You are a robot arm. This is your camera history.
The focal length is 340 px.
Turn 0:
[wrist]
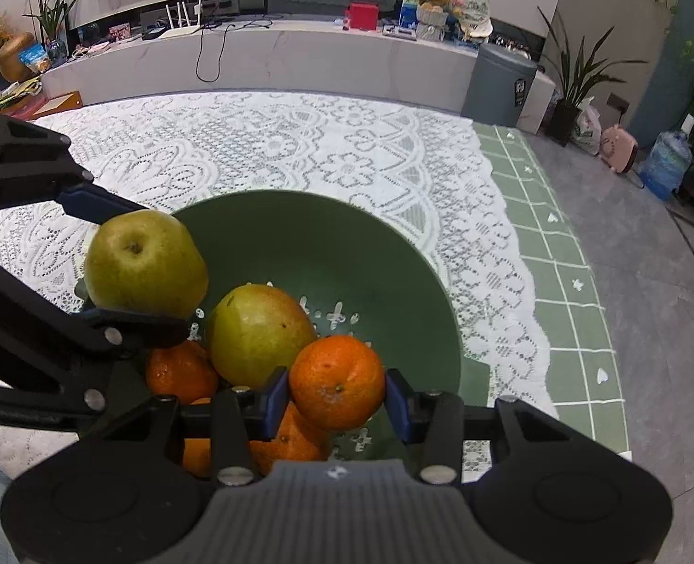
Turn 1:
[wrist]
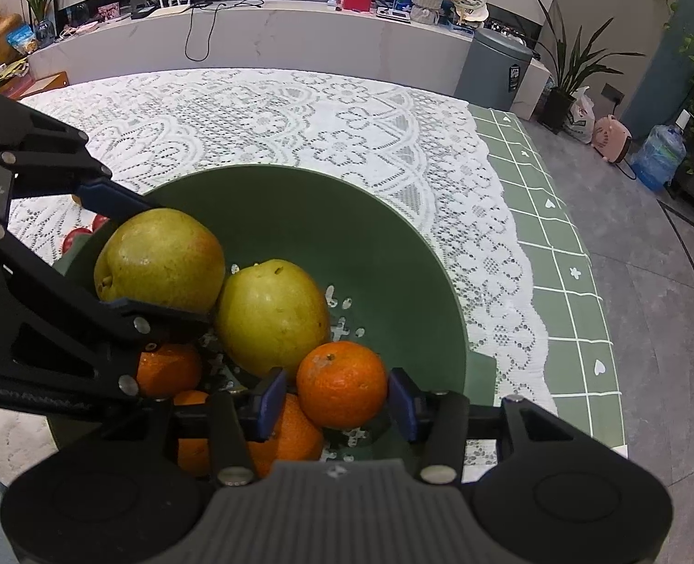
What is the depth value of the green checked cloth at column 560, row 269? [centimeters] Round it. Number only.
29
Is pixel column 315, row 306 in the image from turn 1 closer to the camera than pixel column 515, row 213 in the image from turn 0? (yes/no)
Yes
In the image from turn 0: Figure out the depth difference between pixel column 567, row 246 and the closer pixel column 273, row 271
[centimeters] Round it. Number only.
9
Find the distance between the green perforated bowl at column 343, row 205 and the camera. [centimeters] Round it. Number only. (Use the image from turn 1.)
19
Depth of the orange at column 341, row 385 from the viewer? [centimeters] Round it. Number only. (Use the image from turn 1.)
13
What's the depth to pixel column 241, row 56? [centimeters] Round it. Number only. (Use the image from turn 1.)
126
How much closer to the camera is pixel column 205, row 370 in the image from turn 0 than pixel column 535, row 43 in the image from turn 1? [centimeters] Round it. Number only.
107
